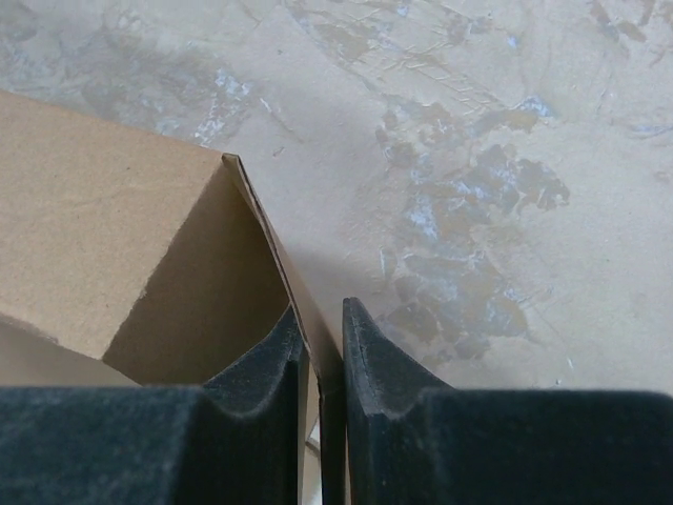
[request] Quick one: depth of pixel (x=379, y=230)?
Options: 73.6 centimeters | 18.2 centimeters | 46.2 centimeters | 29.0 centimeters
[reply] 29.0 centimeters
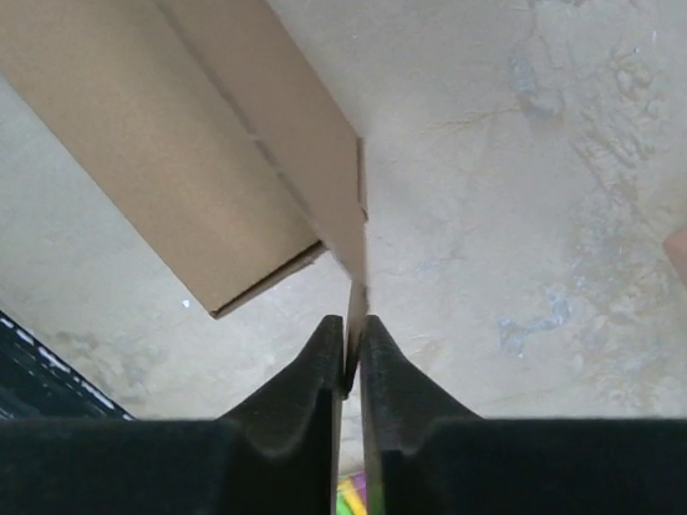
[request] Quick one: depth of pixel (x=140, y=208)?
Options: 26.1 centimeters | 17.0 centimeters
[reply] 17.0 centimeters
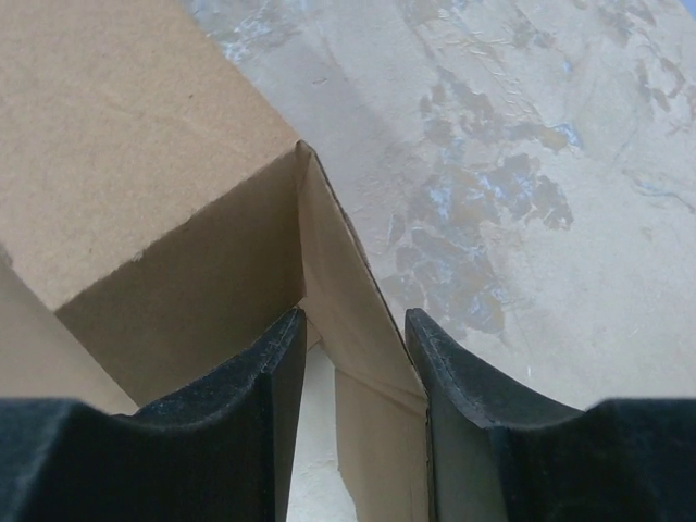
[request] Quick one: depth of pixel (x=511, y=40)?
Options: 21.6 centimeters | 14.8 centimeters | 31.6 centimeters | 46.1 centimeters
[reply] 31.6 centimeters
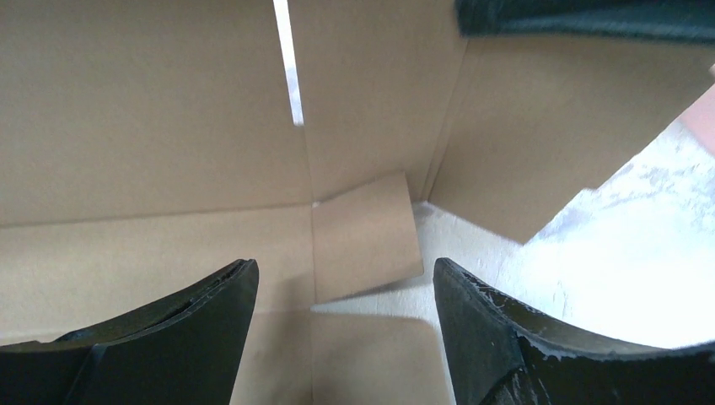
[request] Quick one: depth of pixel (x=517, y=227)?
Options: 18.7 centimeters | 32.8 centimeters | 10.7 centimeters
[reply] 18.7 centimeters
